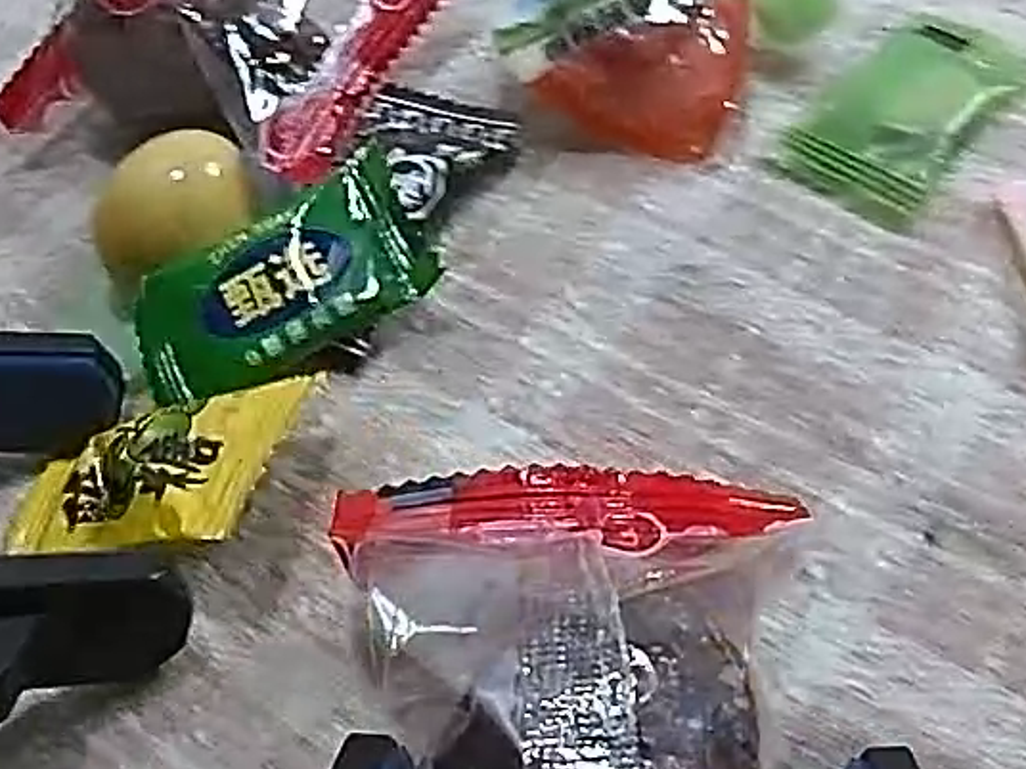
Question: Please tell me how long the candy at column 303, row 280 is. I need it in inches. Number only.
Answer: 1.7

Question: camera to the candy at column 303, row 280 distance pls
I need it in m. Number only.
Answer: 0.155

